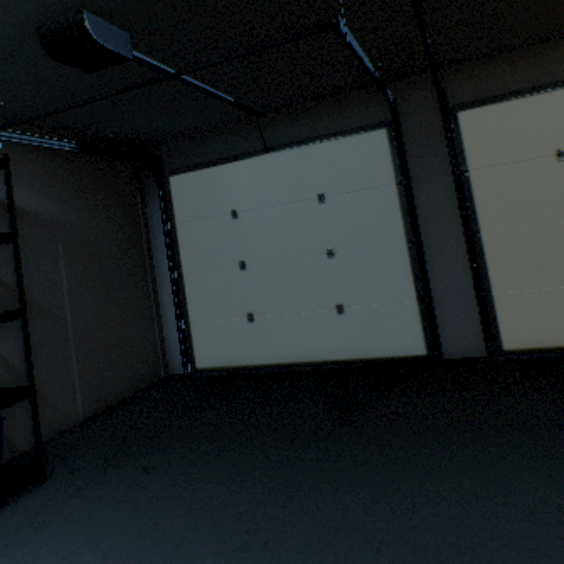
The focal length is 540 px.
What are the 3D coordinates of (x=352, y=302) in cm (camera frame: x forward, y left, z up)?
(509, -63, -14)

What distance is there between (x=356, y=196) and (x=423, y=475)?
2.74 m

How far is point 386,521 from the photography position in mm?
2440

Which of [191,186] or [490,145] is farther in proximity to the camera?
[191,186]

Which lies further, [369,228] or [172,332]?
[172,332]

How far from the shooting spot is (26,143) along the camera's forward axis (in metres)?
3.79

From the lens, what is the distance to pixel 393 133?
188 inches

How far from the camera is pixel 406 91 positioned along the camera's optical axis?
4.71 metres

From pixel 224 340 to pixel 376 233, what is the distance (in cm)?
186

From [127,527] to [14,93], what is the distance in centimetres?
273

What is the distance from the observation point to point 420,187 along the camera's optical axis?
4791mm

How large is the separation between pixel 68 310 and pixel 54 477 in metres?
1.48

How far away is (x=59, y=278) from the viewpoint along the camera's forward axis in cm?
437

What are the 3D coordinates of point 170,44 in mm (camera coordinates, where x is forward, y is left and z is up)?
(3018, 669, 1437)

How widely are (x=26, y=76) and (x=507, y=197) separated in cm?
379

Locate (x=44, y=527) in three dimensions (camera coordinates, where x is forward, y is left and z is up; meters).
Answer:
(2.74, 1.17, -1.17)

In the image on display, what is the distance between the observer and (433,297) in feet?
16.0

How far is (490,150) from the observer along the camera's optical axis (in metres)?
4.55

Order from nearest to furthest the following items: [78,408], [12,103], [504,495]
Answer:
[504,495], [12,103], [78,408]

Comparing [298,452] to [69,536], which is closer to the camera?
[69,536]

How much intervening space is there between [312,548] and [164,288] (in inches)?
151

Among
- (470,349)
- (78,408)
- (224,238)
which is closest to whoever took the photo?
(78,408)

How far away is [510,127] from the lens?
4481 millimetres
